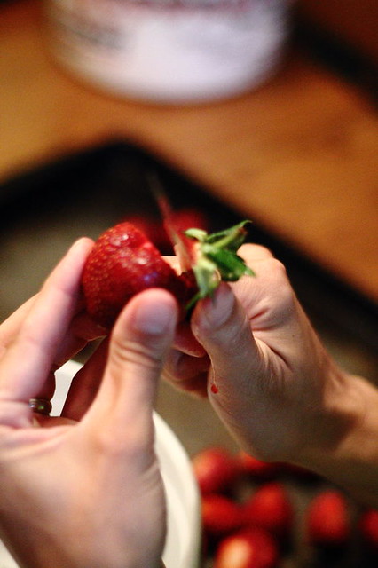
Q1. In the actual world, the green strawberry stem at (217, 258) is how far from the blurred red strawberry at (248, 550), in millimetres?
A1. 184 millimetres

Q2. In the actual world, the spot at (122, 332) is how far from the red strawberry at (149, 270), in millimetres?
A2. 34 millimetres

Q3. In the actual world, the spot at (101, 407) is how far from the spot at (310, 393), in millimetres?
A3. 125 millimetres

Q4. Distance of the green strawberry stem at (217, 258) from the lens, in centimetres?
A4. 35.6 centimetres

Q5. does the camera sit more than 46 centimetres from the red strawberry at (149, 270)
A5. no

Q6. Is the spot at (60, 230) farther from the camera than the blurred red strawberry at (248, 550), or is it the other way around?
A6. the spot at (60, 230)

